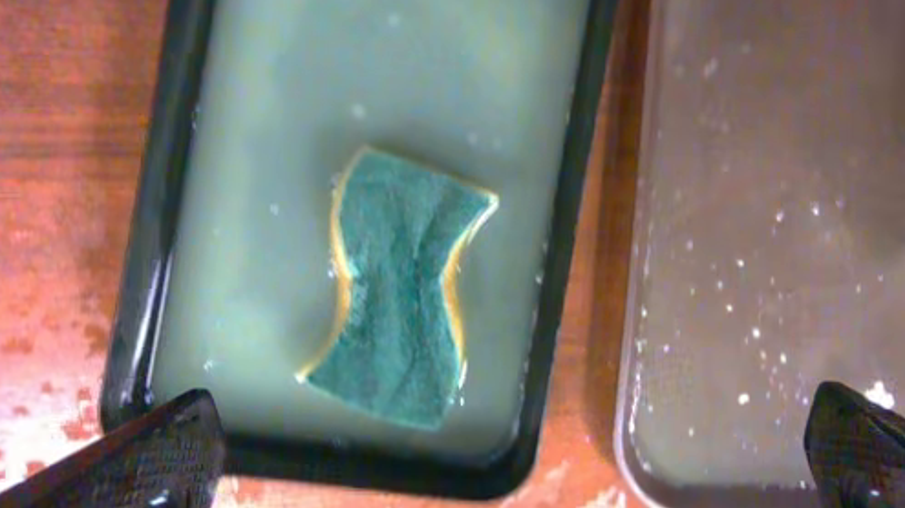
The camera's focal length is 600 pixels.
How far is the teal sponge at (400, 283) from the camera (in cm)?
27.6
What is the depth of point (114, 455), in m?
0.071
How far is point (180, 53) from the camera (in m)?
0.270
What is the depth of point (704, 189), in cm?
32.2
